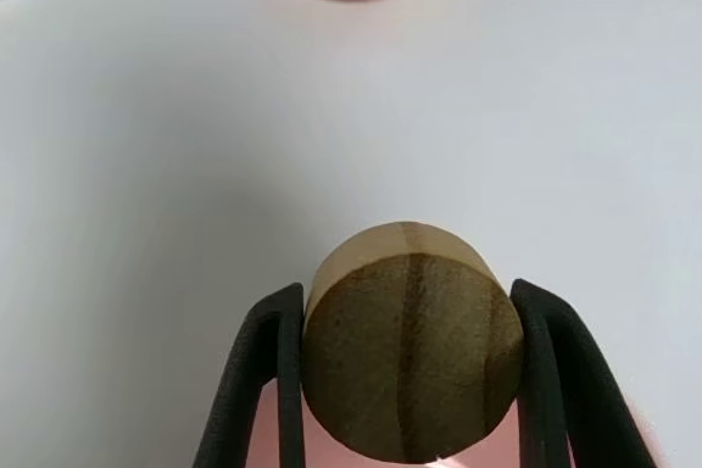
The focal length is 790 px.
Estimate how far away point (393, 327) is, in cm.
10.6
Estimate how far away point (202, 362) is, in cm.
31.0
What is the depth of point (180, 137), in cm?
32.6
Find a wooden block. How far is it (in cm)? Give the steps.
Position in the image: (414, 352)
Edge pixels: (412, 222), (412, 462)
Span in pixels = 462 − 222 = 240 px
Real span ≈ 3.4 cm
Depth = focal length × real span / span in pixels = 790 × 3.4 / 240 = 11.2 cm
